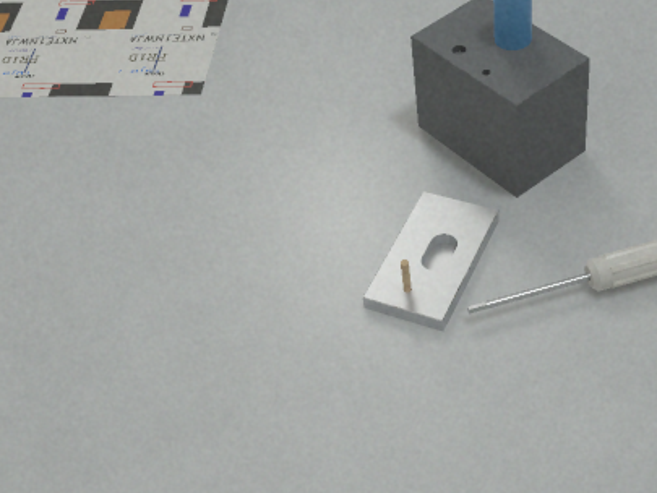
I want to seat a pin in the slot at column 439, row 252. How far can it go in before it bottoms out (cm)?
0.8 cm
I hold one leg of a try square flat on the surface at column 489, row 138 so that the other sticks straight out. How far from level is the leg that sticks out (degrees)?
0°
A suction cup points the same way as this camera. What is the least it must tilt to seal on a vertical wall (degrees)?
48°
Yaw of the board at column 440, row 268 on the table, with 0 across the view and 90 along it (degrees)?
64°
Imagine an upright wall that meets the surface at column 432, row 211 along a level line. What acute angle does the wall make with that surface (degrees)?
90°
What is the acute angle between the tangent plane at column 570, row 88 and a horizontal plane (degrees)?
90°
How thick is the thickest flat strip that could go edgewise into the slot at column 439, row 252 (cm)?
1.5 cm
